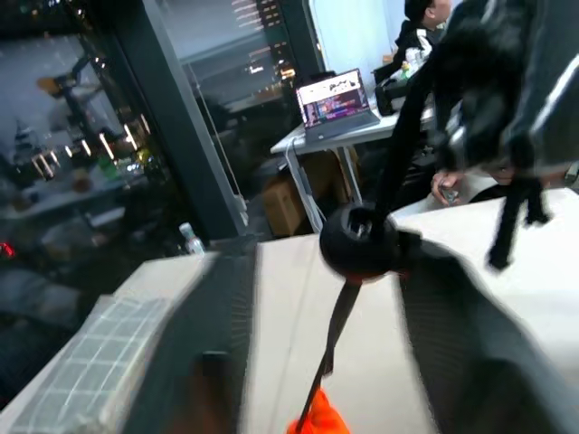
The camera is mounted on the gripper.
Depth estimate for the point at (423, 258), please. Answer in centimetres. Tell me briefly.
The estimated depth of the point at (423, 258) from the camera is 8.5 centimetres.

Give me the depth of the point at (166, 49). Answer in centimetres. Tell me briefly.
The camera sees the point at (166, 49) at a depth of 127.6 centimetres.

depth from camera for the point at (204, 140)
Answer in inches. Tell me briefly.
From the viewpoint of this photo, the point at (204, 140) is 53.9 inches away.

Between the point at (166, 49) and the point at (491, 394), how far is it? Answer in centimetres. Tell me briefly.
distance from the point at (491, 394) to the point at (166, 49) is roughly 144.7 centimetres

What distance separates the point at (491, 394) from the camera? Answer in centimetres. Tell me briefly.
Along the camera's viewing axis, the point at (491, 394) is 6.7 centimetres out.

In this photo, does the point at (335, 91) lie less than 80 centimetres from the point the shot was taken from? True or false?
False

